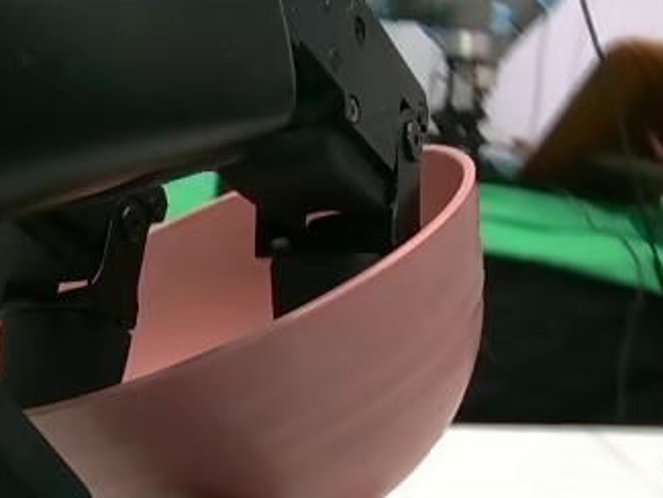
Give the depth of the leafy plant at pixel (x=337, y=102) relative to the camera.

not found

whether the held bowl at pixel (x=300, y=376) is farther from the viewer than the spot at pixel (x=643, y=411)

no

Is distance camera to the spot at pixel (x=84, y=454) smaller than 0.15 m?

yes

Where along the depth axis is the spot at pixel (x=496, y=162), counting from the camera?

1.406 m

